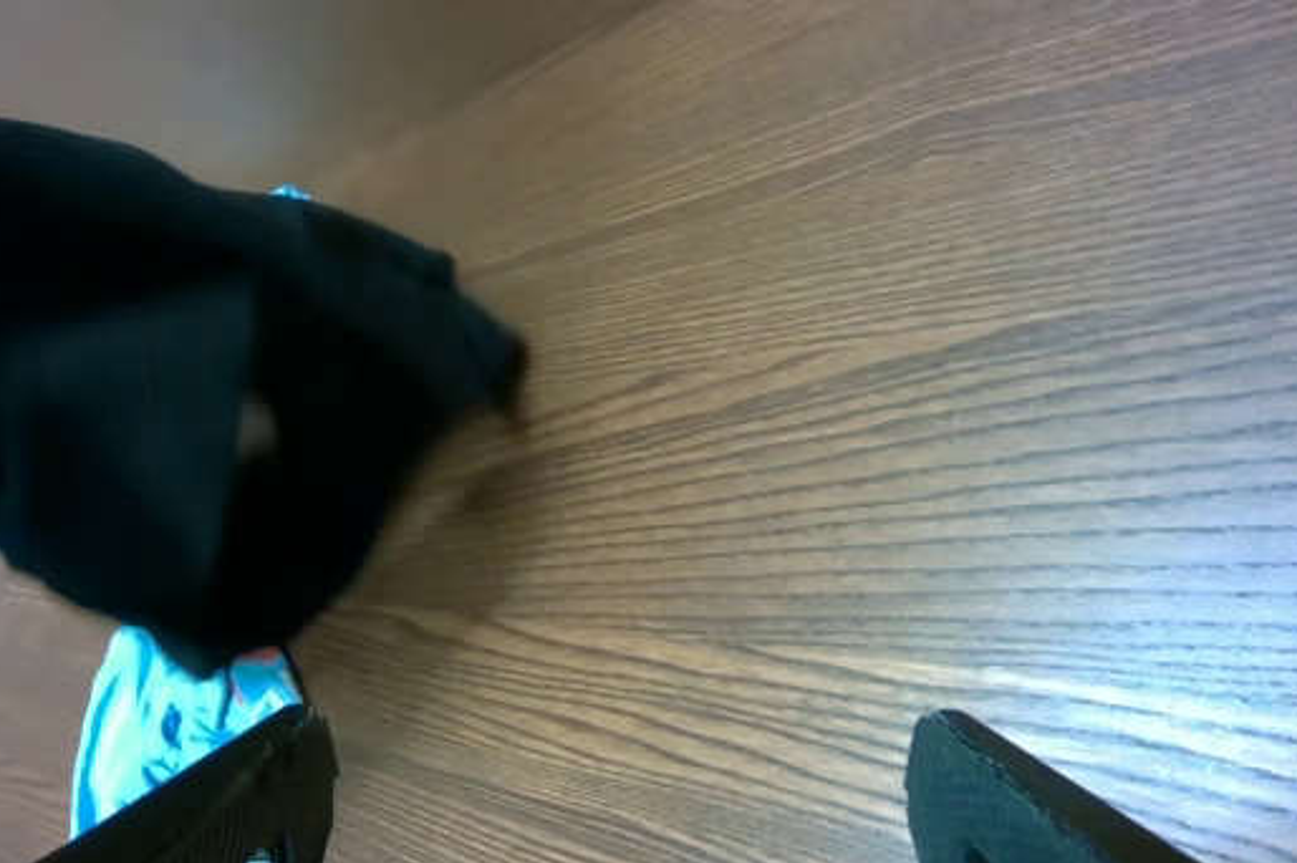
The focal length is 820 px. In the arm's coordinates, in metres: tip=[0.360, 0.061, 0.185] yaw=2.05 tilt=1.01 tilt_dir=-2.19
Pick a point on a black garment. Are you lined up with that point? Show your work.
Black garment: at (66, 293)
Where the gripper would land if lowered vertically: (1006, 798)
Offset right in the image ≈ -0.212 m
Offset up in the image ≈ 0.144 m
Image right, in the arm's axes = (cos(yaw), sin(yaw)) = (cos(2.05), sin(2.05)) = (-0.461, 0.887)
Image up, in the arm's axes = (-sin(yaw), cos(yaw)) = (-0.887, -0.461)
Move = offset right × image right + offset up × image up = -0.212 × (-0.461, 0.887) + 0.144 × (-0.887, -0.461) = (-0.030, -0.254) m
New position = tip + move = (0.360, 0.061) + (-0.030, -0.254) = (0.330, -0.193) m
Length of the move = √((-0.030)² + (-0.254)²) = 0.256 m
Lined up (within 0.02 m)? 0.256 ≥ 0.02, so no
